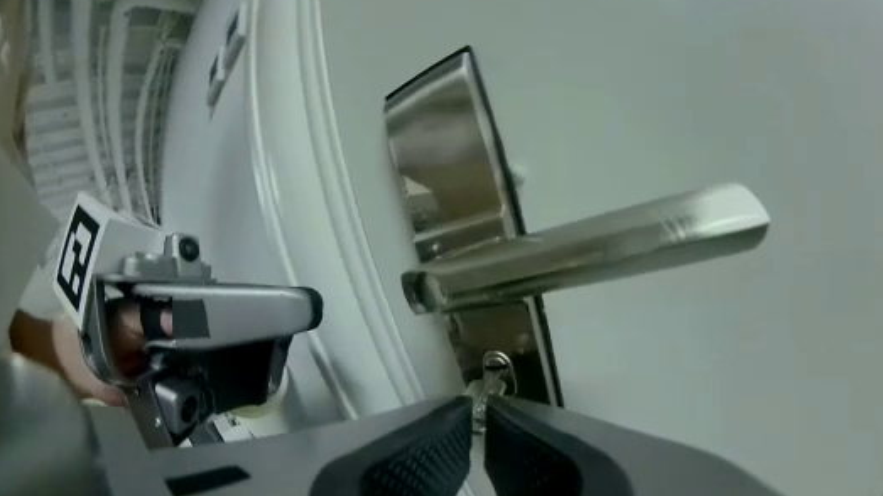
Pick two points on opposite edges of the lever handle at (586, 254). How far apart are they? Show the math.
Physical size ≈ 1.9 cm
Opposite edges: (579, 219), (593, 282)
Apparent size = √((593 - 579)² + (282 - 219)²) = 65 px
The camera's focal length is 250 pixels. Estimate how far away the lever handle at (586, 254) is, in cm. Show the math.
Distance from the camera = focal length · physical size / apparent size = 250 · 1.9 / 65 = 7.3 cm
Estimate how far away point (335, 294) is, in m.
0.220
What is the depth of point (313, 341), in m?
0.238
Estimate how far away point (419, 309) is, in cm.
10.3
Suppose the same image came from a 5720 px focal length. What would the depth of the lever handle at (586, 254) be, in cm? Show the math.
Distance from the camera = focal length · physical size / apparent size = 5720 · 1.9 / 65 = 167.2 cm
